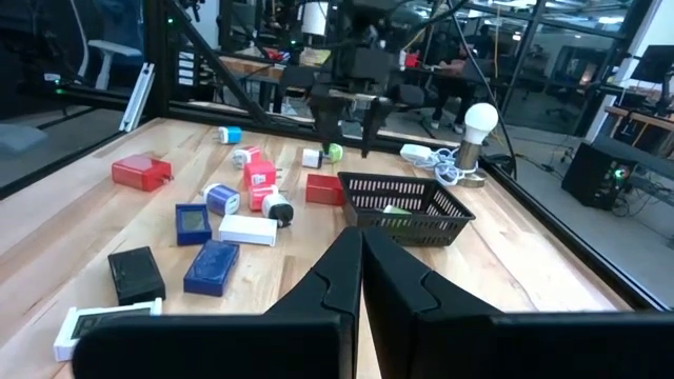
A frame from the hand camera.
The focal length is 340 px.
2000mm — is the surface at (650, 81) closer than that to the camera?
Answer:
No
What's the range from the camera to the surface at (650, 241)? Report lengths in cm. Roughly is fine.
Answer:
263cm
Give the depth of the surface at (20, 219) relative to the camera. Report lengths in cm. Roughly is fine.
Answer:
35cm
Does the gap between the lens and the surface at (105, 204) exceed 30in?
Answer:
No
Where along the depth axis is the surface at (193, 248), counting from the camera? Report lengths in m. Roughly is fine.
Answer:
0.36m
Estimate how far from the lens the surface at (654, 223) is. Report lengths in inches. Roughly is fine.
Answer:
117in
